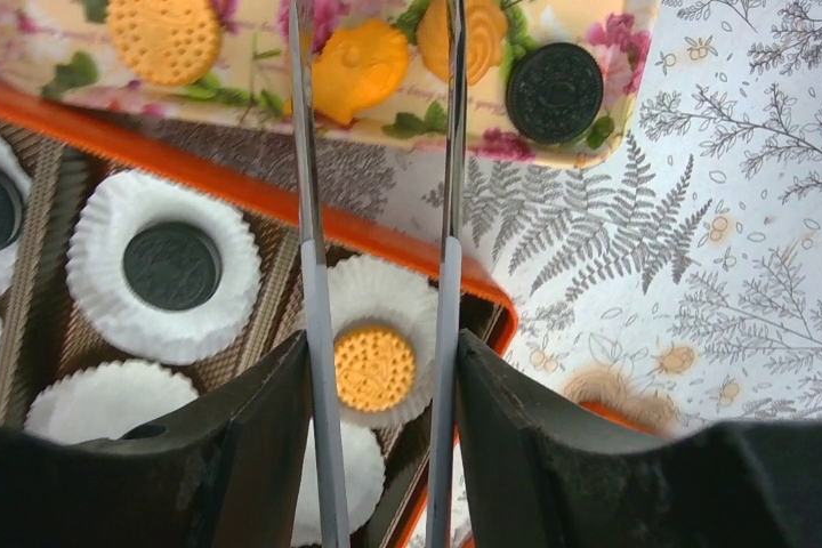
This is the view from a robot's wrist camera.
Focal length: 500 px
After exchanging the two side halves of this picture, would the right half contain the tan swirl cookie at (167, 31)? -> Yes
To hold on to the orange compartmented box at (51, 345) for as long as possible while panning, which way should the camera go, left or right? -> Left
